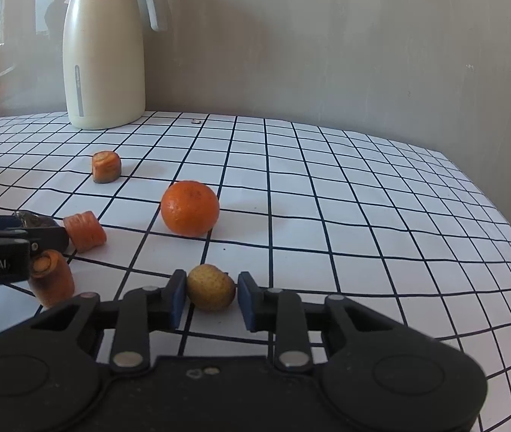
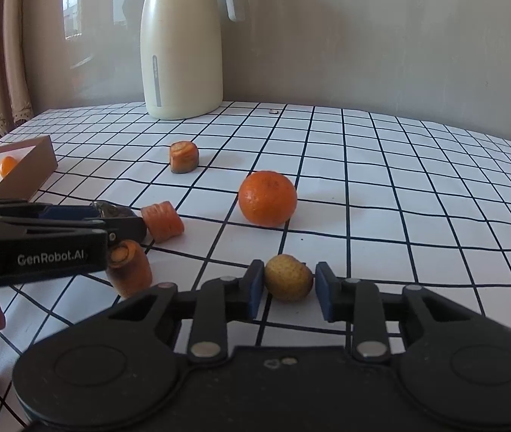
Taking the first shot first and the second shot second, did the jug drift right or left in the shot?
right
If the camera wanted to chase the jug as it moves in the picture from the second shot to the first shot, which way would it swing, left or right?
left
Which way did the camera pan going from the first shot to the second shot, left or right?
left
